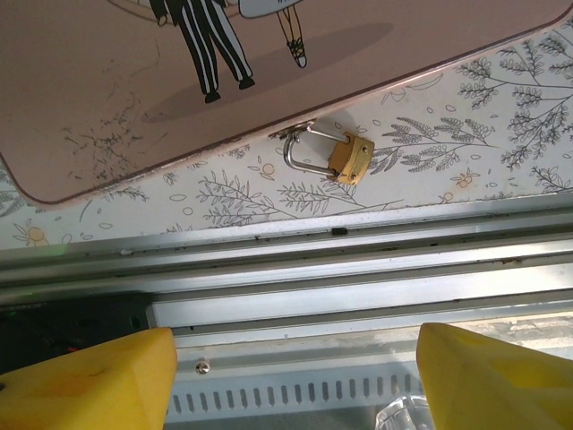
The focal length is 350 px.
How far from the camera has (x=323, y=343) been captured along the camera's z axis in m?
0.266

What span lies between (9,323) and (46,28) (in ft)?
0.676

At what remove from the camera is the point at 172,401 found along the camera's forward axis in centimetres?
28.0

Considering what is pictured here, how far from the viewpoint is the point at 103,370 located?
70 millimetres

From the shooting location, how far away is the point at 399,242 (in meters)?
0.252

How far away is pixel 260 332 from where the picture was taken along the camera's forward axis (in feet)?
0.866

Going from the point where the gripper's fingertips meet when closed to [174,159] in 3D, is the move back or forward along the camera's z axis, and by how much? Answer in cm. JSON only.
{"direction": "forward", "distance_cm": 5.1}

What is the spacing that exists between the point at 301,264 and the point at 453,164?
0.123 m

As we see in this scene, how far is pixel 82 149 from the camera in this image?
0.470 ft

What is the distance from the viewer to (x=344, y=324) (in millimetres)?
262

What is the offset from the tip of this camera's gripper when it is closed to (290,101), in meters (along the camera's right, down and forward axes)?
(-0.001, -0.080, 0.045)

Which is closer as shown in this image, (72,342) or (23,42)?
(23,42)

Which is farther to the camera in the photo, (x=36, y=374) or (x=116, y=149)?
(x=116, y=149)

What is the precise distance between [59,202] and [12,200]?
0.127 m

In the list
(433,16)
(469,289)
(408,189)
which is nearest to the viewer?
(433,16)

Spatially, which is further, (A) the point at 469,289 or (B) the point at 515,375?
(A) the point at 469,289

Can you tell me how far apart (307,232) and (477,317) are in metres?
0.145

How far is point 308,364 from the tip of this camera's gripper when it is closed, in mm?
196

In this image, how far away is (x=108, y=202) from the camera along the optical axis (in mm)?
237

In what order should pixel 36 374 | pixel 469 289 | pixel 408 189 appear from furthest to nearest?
pixel 469 289
pixel 408 189
pixel 36 374

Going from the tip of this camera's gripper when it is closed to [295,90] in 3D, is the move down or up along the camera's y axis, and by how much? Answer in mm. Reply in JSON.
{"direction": "up", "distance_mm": 84}

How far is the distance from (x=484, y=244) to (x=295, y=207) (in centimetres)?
13.8

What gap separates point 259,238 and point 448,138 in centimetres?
14.4

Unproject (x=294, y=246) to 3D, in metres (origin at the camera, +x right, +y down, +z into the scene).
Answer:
(0.003, 0.022, 0.248)

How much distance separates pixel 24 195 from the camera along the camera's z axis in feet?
0.484

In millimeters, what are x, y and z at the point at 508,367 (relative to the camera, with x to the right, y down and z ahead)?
(45, 31, 71)

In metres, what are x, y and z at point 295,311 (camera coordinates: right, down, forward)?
(0.004, 0.071, 0.258)
